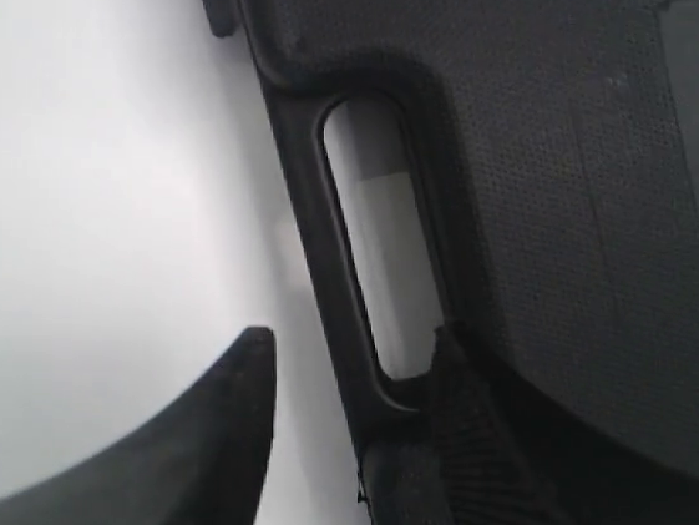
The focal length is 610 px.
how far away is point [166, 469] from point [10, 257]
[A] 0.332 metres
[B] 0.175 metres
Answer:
B
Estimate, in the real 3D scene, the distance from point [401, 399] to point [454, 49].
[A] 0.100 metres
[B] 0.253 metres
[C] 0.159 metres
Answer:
A
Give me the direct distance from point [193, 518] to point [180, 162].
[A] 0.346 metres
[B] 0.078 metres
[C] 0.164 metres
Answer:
C
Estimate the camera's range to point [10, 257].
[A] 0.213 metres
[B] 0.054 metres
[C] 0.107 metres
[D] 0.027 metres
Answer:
A
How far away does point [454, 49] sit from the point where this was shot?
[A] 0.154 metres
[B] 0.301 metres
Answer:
A
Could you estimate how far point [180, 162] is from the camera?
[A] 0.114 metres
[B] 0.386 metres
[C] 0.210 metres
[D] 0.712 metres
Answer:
C
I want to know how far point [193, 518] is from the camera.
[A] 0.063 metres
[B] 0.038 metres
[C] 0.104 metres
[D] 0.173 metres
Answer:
A
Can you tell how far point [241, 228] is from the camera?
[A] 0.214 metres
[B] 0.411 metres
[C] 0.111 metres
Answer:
A
